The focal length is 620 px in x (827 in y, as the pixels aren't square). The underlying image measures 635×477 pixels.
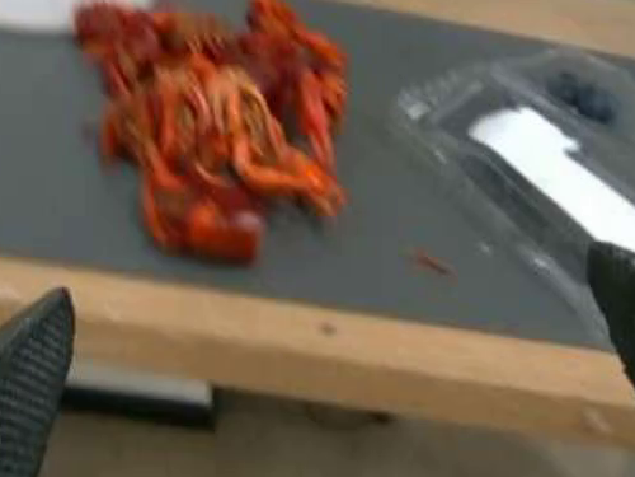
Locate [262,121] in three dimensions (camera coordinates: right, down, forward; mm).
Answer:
(-33, -51, 361)

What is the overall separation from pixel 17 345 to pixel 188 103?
0.873 feet

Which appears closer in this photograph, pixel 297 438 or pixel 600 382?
pixel 600 382

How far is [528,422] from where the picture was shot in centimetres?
28.6

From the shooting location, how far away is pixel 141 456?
1145 millimetres

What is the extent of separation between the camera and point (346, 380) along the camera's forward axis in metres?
0.276

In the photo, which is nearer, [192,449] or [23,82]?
[23,82]

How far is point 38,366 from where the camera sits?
103 mm

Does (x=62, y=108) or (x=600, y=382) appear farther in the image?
(x=62, y=108)

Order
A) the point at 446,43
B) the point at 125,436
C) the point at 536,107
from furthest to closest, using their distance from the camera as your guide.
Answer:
the point at 125,436
the point at 446,43
the point at 536,107

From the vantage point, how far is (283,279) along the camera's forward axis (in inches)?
11.70

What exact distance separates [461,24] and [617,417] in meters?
0.414

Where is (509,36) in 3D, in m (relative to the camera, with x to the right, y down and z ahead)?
(0.193, -0.153, 0.636)

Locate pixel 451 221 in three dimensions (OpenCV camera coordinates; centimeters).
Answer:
(7.6, -0.7, 36.1)

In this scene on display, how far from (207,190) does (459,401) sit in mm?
135

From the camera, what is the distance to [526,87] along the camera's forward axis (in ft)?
1.450

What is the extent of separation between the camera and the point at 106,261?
281mm

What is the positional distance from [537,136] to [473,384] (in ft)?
0.531

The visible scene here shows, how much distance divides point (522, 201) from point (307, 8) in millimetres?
293

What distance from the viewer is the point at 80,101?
14.83 inches

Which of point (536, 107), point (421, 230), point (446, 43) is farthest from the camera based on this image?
point (446, 43)

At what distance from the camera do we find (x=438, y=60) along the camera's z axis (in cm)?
54.9

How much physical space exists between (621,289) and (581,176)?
278 mm
